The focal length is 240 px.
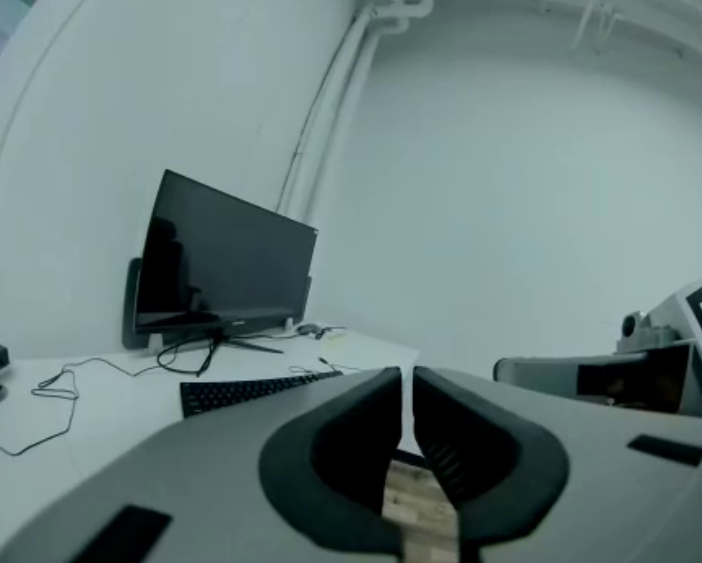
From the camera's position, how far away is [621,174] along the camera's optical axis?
79.8 centimetres

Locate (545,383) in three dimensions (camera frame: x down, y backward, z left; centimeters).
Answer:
(6.4, -11.3, -10.8)

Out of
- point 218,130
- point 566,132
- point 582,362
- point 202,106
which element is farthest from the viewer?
point 566,132

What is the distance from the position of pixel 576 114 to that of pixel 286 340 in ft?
6.629

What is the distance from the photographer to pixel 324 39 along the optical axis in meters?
0.971

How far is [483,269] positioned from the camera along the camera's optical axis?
1.133 meters

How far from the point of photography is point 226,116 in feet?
2.463

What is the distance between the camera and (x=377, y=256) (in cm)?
134.3

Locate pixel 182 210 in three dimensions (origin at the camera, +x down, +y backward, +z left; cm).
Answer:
(-15.5, -54.3, 41.0)

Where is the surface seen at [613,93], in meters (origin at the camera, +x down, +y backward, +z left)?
(-1.215, -0.745, -1.687)

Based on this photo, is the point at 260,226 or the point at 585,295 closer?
the point at 260,226

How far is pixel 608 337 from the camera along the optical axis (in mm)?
887

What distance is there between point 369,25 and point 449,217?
153.5 centimetres

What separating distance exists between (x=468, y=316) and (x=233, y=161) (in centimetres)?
126.7

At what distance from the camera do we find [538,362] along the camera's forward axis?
11.8 centimetres

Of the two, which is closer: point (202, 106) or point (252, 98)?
point (202, 106)

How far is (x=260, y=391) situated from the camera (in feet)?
1.915

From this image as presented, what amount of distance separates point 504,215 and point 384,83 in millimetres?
1199

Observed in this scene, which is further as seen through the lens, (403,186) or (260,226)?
(403,186)

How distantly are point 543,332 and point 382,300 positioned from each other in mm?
877

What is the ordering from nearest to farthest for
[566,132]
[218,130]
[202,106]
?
[202,106]
[218,130]
[566,132]

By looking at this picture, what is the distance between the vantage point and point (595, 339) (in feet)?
3.010

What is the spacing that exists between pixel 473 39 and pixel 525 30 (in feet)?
1.529
